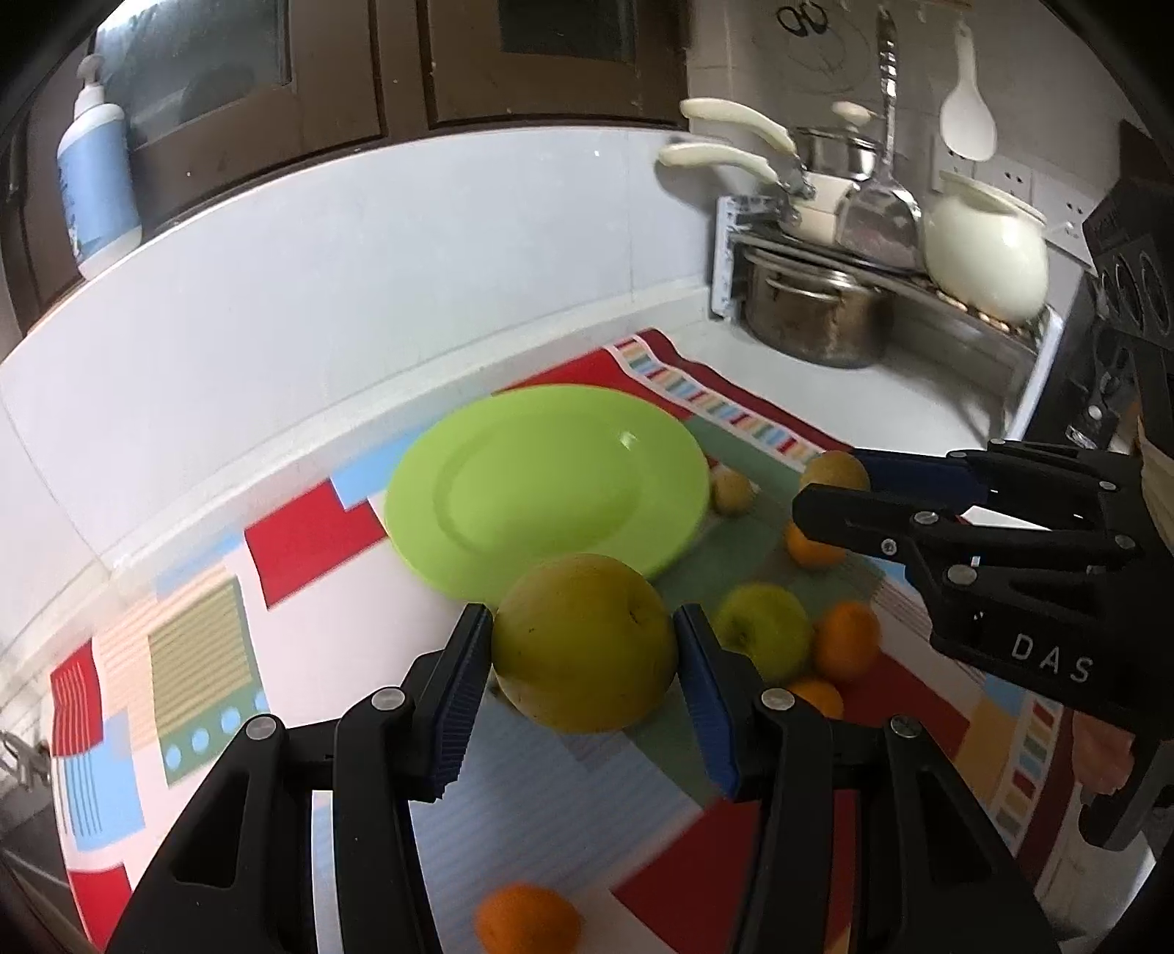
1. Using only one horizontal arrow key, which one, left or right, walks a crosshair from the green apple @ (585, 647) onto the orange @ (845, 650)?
right
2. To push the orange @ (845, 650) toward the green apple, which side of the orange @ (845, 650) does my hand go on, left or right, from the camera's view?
right
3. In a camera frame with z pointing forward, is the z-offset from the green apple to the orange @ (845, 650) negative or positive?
positive
